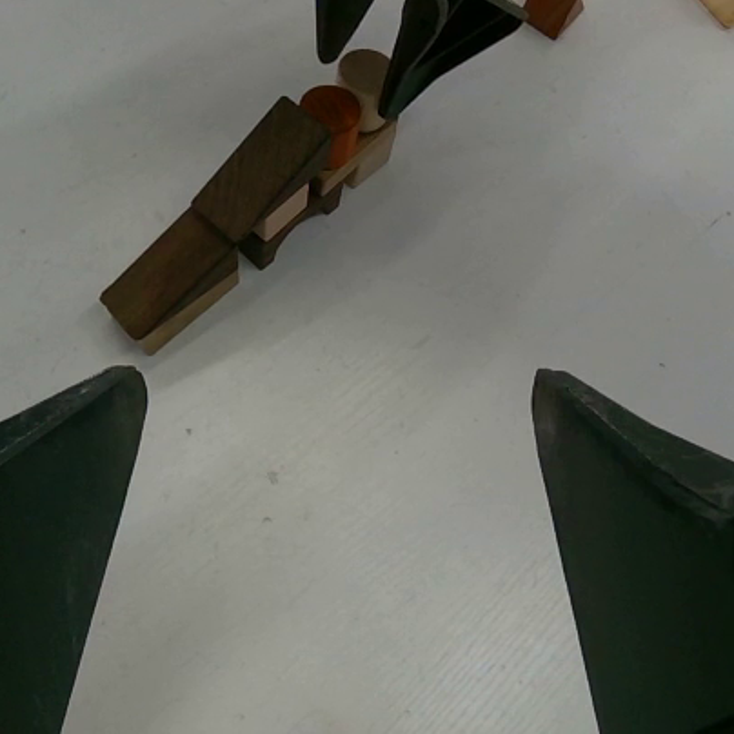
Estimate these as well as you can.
Q: Suppose the wood block tower stays put and the loose reddish wedge gets nudged away from it. Seen from the camera, does the loose reddish wedge slide left or right?
A: Right.
Q: If y increases upward from the bottom of the image, is the y of the loose reddish wedge minus the y of the wood block tower positive or negative?
A: Positive.
Q: If this shot were displayed mirrored, like a selfie preview, is the wood block tower on the right or left of the loose reddish wedge?
A: Right.
